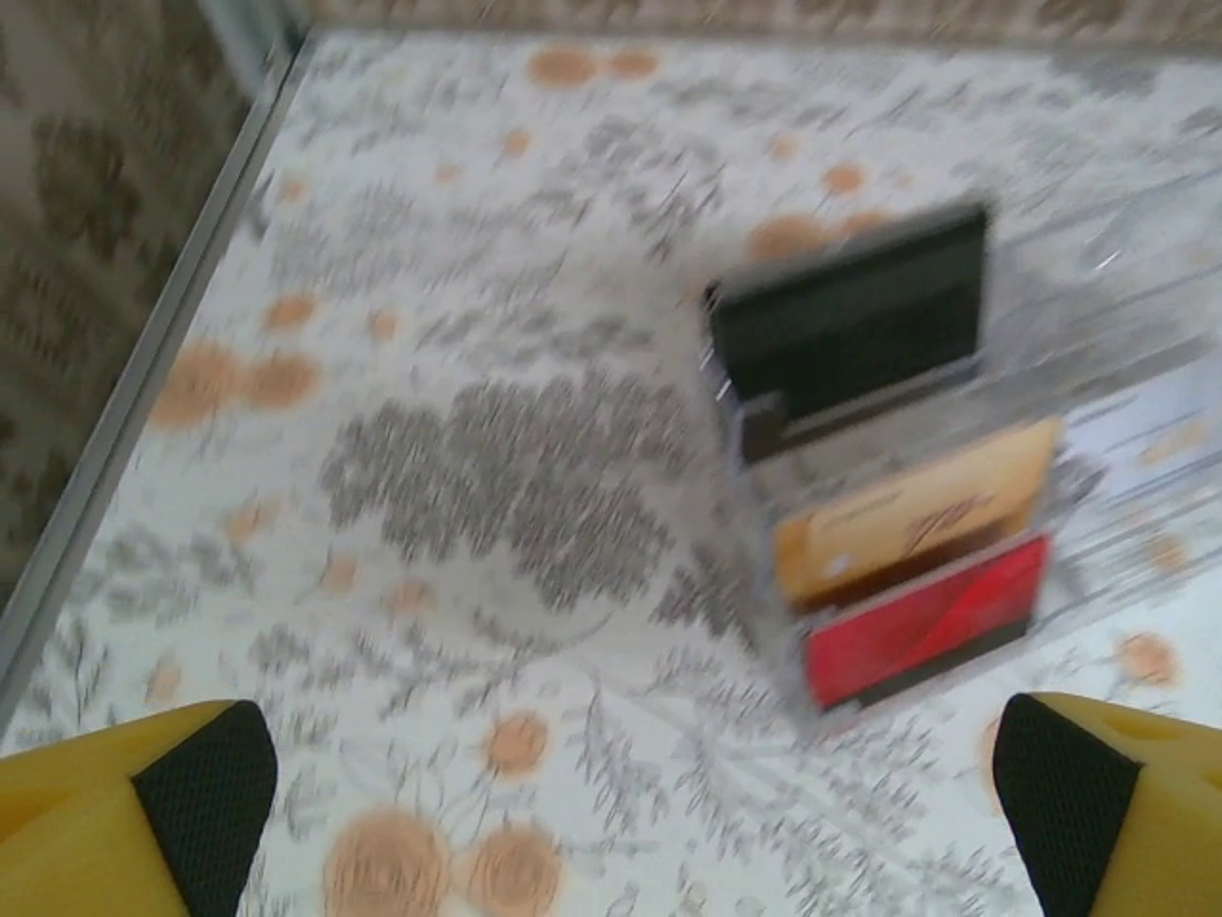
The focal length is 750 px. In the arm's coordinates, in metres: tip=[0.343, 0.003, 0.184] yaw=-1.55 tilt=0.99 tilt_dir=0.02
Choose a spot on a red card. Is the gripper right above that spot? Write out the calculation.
Red card: at (913, 631)
Spot straight below the gripper: (634, 834)
Offset right in the picture: about 0.088 m
Offset up in the picture: about 0.054 m
Picture right, in the arm's axes = (cos(yaw), sin(yaw)) = (cos(-1.55), sin(-1.55)) = (0.021, -1.000)
Picture up, in the arm's axes = (-sin(yaw), cos(yaw)) = (1.000, 0.021)
Move = offset right * picture right + offset up * picture up = 0.088 * (0.021, -1.000) + 0.054 * (1.000, 0.021) = (0.056, -0.087) m
Goal = tip + move = (0.343, 0.003) + (0.056, -0.087) = (0.399, -0.084) m
Length of the move = sqrt(0.056^2 + (-0.087)^2) = 0.103 m
Lined up (within 0.02 m)? 0.103 >= 0.02, so no
